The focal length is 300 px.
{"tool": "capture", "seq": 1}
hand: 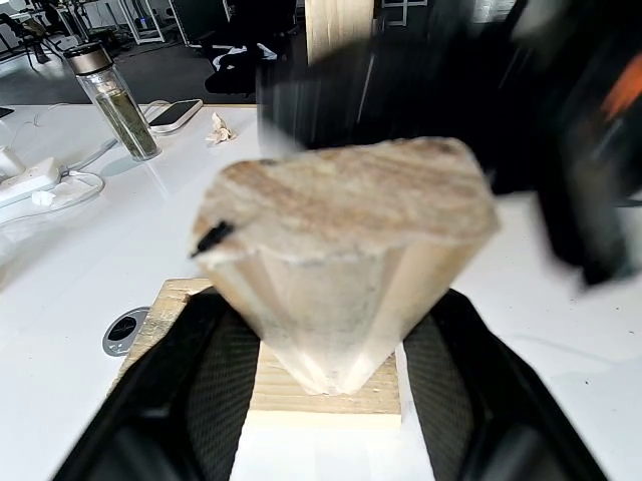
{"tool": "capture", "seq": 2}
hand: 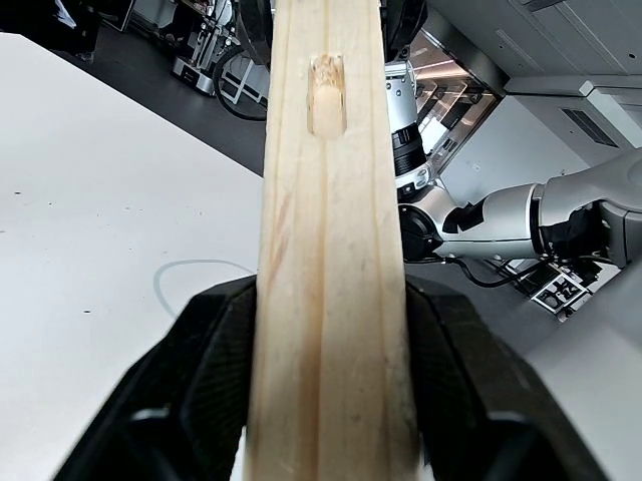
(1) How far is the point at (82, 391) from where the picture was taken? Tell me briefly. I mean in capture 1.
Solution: About 245 millimeters.
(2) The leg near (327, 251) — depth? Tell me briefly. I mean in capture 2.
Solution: It's roughly 82 millimeters from the lens.
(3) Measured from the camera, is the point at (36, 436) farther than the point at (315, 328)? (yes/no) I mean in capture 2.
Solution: yes
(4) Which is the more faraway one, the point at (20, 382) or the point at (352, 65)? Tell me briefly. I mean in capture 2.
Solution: The point at (20, 382), it's more distant.
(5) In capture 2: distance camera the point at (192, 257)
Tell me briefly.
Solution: Around 339 millimeters.
